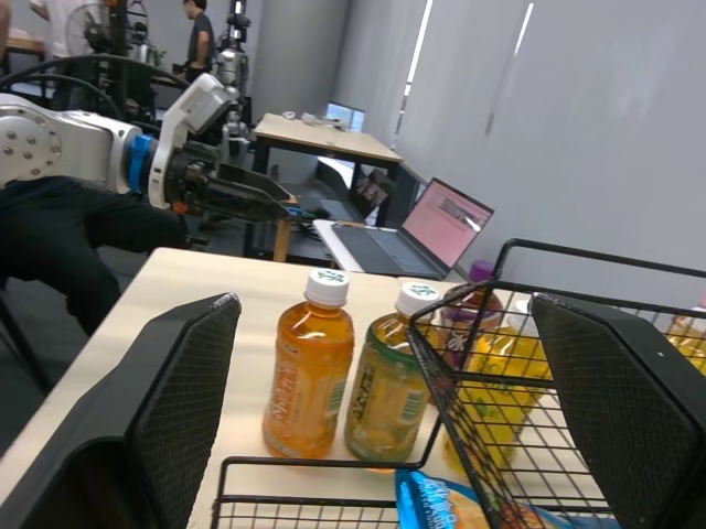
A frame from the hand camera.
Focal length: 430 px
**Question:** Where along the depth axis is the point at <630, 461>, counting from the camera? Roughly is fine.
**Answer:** About 7cm

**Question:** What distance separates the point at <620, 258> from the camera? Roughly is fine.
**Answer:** About 22cm

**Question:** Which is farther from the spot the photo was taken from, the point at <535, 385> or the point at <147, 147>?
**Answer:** The point at <147, 147>

